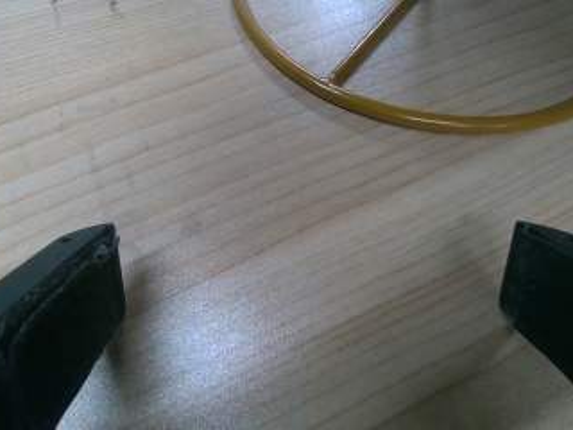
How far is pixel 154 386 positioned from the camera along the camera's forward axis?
4.02 inches

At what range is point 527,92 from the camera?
0.146 m

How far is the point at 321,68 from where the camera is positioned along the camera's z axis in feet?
0.482

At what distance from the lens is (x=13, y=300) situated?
59 mm

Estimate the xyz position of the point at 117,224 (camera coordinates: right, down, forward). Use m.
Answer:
(-0.053, 0.003, 0.120)

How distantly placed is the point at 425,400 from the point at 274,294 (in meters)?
0.048

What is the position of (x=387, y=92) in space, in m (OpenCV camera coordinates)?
(0.037, -0.045, 0.144)

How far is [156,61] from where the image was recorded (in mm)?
147

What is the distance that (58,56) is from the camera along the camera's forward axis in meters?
0.147

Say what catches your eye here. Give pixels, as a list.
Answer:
- yellow wire ring (428, 115)

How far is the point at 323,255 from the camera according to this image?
0.118 metres

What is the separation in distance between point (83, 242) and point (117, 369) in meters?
0.044

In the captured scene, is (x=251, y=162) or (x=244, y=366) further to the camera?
(x=251, y=162)

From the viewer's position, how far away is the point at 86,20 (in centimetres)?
15.5

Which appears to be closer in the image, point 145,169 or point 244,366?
point 244,366

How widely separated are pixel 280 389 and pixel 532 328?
61 millimetres

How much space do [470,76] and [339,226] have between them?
8.1cm
